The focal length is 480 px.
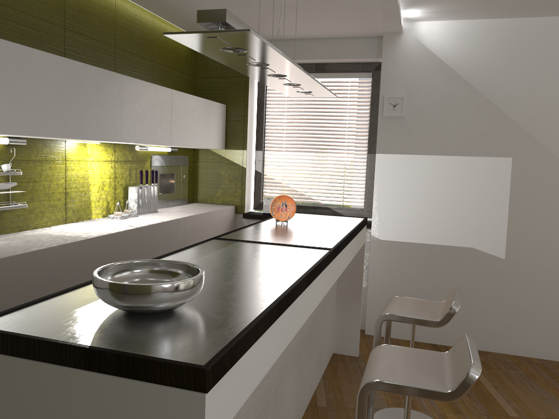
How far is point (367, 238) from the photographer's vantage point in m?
4.45

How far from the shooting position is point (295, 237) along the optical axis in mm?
2750

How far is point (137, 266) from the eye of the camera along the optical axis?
1525mm

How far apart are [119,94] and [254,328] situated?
229cm

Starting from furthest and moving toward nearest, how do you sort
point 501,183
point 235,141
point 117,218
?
point 235,141, point 501,183, point 117,218

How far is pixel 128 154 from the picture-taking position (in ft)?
12.4

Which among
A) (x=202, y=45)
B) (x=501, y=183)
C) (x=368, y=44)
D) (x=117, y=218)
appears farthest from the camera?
(x=368, y=44)

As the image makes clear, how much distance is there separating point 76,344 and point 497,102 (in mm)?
3795

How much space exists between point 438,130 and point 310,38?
143cm

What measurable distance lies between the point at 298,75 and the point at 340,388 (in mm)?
2155

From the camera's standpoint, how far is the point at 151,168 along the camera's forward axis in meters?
4.10

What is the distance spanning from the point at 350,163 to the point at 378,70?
890 millimetres

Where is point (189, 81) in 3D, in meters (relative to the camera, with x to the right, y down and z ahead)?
(-0.87, -1.24, 4.65)

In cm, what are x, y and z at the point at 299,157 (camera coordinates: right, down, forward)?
(20, -51, 477)

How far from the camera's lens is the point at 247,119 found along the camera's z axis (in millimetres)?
4676

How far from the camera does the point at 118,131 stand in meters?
3.09

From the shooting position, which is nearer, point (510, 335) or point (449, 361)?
point (449, 361)

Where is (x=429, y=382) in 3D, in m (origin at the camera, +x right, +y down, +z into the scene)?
(0.58, 0.66, 1.86)

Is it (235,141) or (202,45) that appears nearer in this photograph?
(202,45)

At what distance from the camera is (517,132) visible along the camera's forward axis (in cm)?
391

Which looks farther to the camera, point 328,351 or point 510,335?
point 510,335

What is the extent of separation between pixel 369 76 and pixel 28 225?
3125mm

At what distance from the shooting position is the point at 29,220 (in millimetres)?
2874
